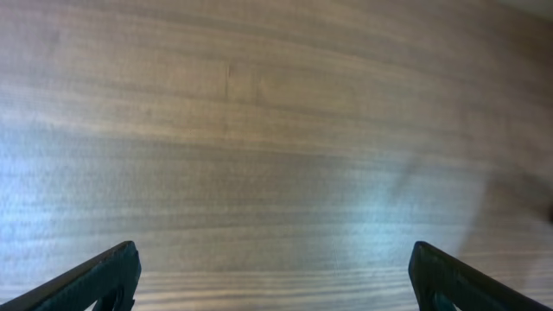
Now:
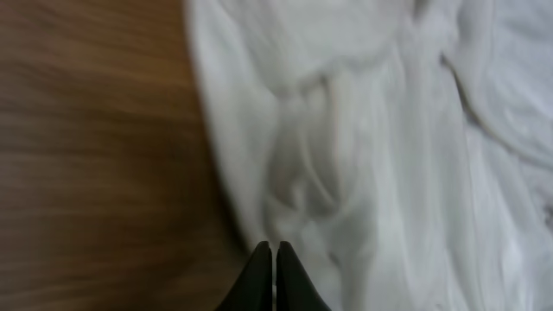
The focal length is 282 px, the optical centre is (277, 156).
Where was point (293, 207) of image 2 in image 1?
[314, 187]
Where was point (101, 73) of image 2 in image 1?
[245, 141]
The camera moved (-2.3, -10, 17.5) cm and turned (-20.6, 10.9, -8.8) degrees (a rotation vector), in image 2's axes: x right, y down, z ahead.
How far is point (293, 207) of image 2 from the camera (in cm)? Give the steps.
Match in image 1: (314, 187)
Lens distortion: small
Corrected for the turn = (314, 187) rotated by (20.6, -10.9, 8.8) degrees = (263, 85)
Disparity in y = 85 − 207 = -122 px
Pixels from centre = 85 − 156 = -71 px
Depth = (focal length × move down − pixels from centre × move ahead) / disparity = (282 × (-10) − (-71) × 17.5) / (-122) = (-2820 − (-1242.5)) / (-122) = -1577.5 / (-122) = 12.9 cm
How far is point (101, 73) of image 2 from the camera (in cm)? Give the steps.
Match in image 1: (245, 141)
Lens distortion: small
Corrected for the turn = (245, 141) rotated by (20.6, -10.9, 8.8) degrees = (194, 19)
Disparity in x = 194 − 101 = 93 px
Pixels from centre = 194 − 277 = -83 px
Depth = (focal length × move right − pixels from centre × move ahead) / disparity = (282 × (-2.3) − (-83) × 17.5) / 93 = (-648.6 − (-1452.5)) / 93 = 803.9 / 93 = 8.6 cm
